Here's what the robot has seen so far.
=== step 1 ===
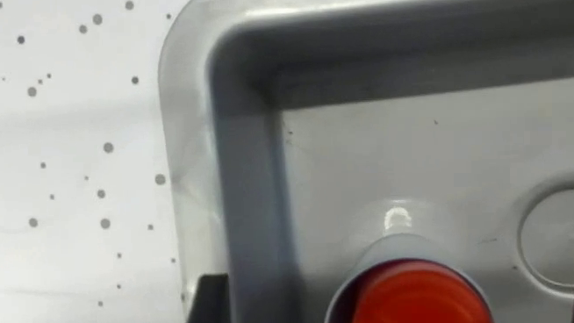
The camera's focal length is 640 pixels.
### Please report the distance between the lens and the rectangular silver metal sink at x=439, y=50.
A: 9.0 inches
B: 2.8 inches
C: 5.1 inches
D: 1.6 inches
A

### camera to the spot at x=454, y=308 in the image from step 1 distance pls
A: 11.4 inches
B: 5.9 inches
B

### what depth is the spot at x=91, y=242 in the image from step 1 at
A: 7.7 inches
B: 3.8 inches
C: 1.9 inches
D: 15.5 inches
A

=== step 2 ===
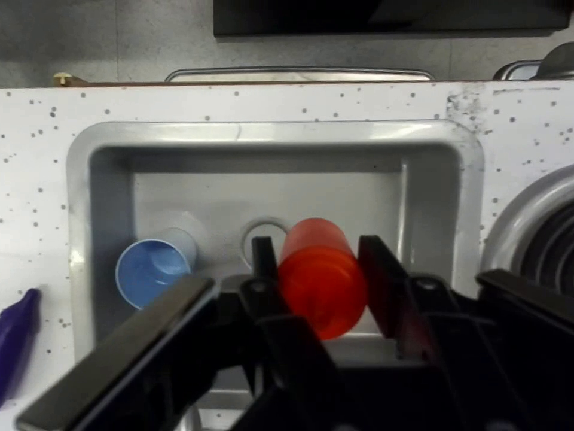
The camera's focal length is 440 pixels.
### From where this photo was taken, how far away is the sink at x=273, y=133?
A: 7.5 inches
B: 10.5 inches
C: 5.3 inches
B

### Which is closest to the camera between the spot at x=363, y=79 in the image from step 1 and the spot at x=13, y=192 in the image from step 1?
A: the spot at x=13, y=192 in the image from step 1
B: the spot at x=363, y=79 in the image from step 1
A

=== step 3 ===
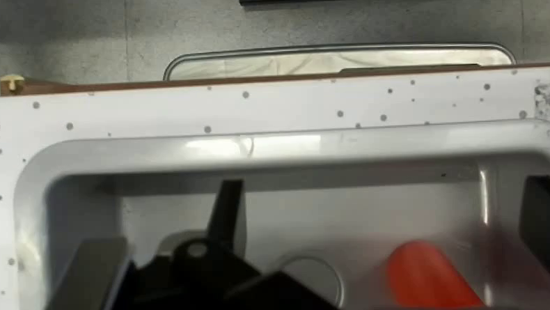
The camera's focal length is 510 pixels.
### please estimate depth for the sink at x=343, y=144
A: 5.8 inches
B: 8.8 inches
B

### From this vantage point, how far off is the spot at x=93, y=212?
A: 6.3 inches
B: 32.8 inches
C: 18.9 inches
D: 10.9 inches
D

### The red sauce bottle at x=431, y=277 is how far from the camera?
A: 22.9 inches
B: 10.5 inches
B

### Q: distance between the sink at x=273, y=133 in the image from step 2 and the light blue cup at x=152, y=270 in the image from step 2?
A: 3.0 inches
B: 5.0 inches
B

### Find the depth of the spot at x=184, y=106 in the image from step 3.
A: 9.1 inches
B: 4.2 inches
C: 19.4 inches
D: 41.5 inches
A

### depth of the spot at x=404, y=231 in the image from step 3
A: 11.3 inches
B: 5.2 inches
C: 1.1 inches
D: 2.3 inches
A

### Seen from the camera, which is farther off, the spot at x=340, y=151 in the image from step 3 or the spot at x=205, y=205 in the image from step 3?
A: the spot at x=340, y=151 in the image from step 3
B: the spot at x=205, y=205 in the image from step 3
B

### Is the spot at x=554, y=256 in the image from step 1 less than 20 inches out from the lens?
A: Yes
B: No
A

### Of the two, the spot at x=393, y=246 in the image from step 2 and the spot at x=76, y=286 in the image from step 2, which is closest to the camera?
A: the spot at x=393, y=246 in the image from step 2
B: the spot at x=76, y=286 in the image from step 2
B

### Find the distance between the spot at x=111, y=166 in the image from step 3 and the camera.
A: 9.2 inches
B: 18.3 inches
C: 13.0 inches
A

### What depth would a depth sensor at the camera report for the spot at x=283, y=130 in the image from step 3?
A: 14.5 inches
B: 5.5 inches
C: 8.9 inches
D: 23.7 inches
C

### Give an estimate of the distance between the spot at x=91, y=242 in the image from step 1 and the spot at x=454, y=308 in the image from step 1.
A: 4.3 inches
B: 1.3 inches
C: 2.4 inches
A

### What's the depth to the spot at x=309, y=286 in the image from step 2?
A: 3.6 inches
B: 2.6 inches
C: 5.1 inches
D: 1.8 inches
C

